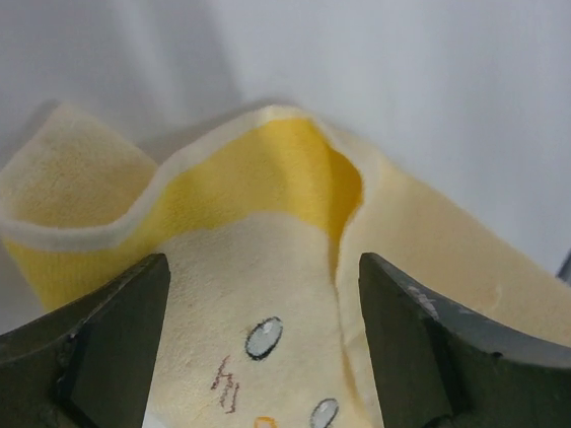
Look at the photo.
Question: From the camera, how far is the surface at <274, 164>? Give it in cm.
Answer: 17

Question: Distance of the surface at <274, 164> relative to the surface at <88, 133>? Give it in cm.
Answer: 7

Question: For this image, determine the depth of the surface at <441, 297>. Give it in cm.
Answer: 10

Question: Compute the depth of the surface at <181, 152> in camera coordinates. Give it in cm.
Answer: 15

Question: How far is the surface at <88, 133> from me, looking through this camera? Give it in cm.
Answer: 13

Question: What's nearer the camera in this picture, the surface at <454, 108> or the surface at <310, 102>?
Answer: surface at <310, 102>

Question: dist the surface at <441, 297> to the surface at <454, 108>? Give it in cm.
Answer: 21

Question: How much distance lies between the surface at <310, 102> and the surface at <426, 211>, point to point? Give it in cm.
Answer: 8

